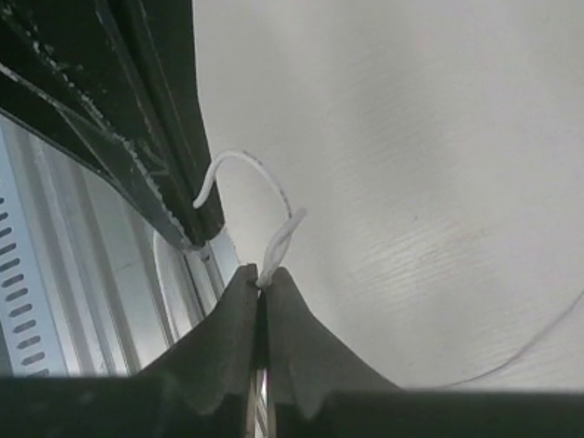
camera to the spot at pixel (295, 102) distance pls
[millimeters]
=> Approximately 343 millimeters.
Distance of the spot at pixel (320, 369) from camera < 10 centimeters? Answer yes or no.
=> yes
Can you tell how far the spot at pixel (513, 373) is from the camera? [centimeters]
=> It's about 29.5 centimeters away.
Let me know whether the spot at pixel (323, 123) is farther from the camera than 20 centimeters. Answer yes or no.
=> yes
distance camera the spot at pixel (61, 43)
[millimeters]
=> Around 99 millimeters.
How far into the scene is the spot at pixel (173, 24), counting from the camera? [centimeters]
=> Estimated at 11.3 centimeters.
